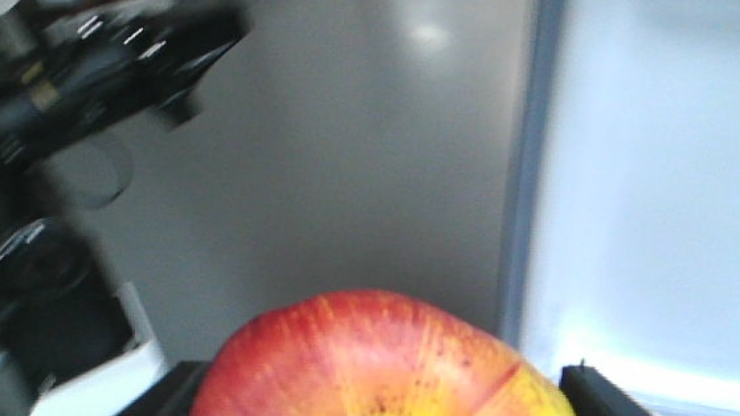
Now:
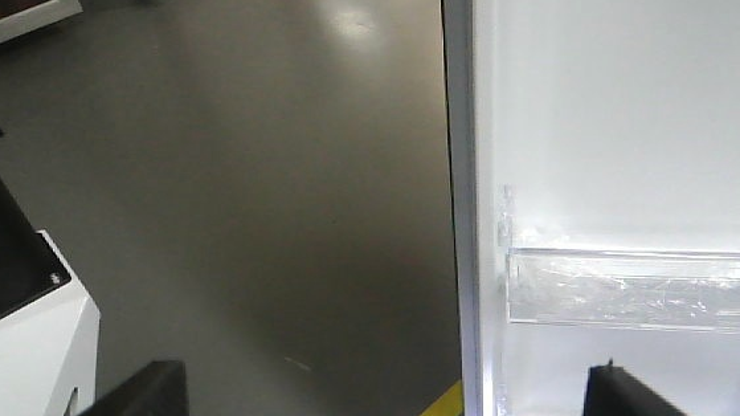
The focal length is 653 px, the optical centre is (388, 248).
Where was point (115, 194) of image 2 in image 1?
[187, 192]
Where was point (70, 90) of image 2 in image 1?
hidden
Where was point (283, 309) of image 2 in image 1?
hidden
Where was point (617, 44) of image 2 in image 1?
[679, 187]
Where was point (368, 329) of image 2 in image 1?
hidden
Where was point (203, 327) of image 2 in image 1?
hidden
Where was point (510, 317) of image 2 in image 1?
out of view
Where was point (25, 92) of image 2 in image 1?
hidden
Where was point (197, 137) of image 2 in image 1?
[269, 144]
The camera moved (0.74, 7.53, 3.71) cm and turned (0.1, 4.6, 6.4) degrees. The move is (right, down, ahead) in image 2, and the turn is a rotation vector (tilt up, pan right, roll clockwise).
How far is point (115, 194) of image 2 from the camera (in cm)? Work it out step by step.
In image 1: (187, 192)
Lens distortion: small
Corrected for the turn = (187, 192) rotated by (-0.1, -4.6, -6.4) degrees = (123, 218)
Disparity in y = 218 - 194 = 24 px
Pixels from centre = 218 - 248 = -30 px
Depth = (focal length * move down - pixels from centre * move ahead) / disparity = (653 * 7.53 - (-30) * 3.71) / 24 = (4917.09 - (-111.3)) / 24 = 5028.39 / 24 = 209.5 cm
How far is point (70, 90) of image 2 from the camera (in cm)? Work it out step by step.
In image 1: hidden, so can't triangulate
Estimated depth ~ 270.8 cm
